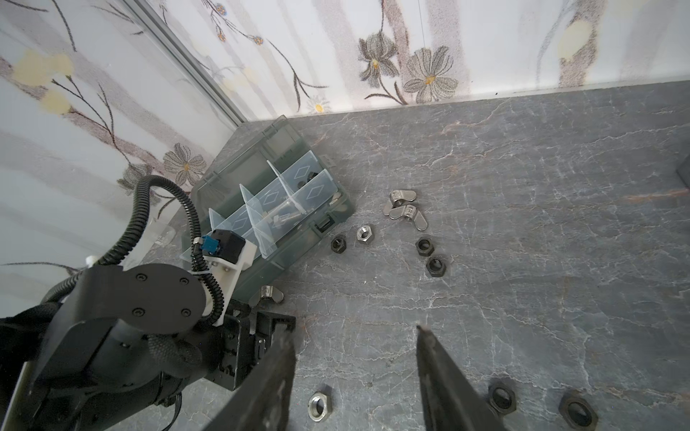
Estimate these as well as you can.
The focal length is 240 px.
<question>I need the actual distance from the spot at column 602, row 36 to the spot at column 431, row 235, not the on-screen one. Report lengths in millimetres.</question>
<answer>I get 346 mm.</answer>
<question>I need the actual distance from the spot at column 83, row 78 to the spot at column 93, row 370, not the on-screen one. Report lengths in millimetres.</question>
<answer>I get 632 mm.</answer>
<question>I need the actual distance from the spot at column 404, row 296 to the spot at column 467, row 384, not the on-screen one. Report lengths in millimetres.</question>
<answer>I get 242 mm.</answer>
